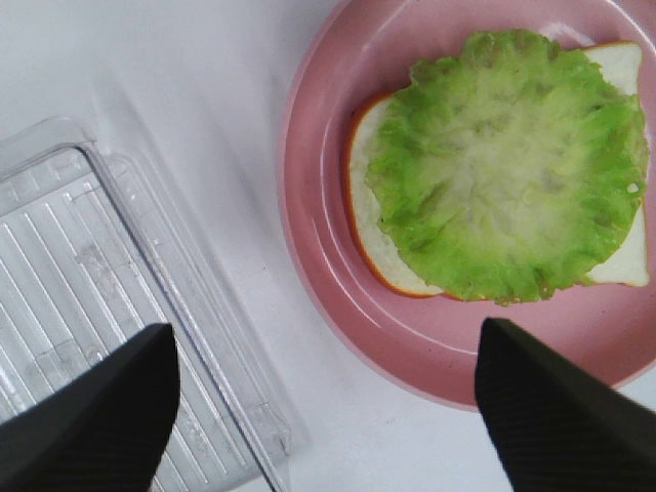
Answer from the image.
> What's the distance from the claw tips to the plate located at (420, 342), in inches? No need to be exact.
5 inches, roughly.
